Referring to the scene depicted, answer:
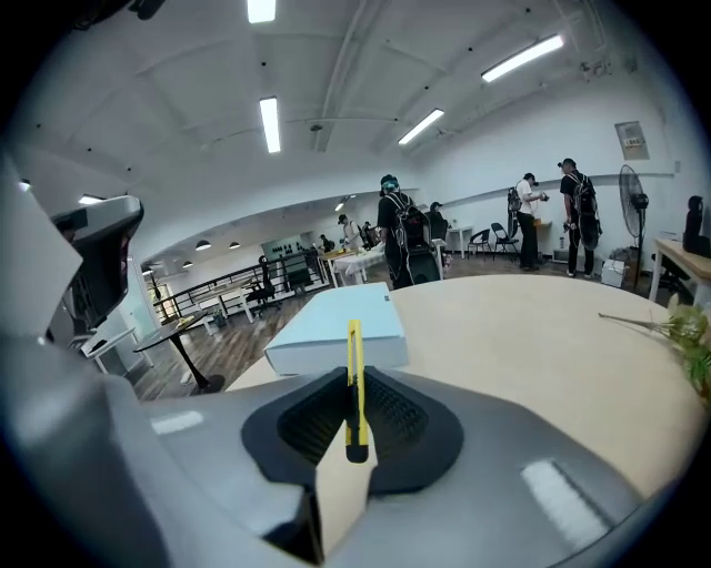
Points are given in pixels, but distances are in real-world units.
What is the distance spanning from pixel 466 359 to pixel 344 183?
437.1cm

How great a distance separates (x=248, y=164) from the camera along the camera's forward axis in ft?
9.373

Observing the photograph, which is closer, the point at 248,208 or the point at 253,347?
the point at 253,347

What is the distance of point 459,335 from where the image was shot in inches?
11.41

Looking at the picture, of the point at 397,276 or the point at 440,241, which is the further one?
the point at 440,241

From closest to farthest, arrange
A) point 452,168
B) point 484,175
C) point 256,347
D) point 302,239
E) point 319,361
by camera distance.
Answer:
1. point 319,361
2. point 256,347
3. point 484,175
4. point 452,168
5. point 302,239

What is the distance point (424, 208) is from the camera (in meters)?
4.686

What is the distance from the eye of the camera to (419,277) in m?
1.498

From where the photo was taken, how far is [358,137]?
122.43 inches

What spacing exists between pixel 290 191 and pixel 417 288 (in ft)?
12.617

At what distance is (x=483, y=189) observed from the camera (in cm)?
292.1

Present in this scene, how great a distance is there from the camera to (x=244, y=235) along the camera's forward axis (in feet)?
16.472

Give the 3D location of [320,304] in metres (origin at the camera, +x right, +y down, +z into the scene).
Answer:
(-0.100, 0.060, 0.456)

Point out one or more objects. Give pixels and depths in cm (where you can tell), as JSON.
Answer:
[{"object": "light blue flat box", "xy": [334, 326], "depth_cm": 30.4}, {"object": "slim yellow utility knife", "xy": [356, 384]}, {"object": "dried flower sprig", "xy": [680, 328]}]

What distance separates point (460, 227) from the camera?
359.2 centimetres

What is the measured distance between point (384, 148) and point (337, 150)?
121.1 centimetres

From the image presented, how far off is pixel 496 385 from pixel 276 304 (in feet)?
12.063

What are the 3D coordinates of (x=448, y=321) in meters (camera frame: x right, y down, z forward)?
(0.208, 0.087, 0.348)
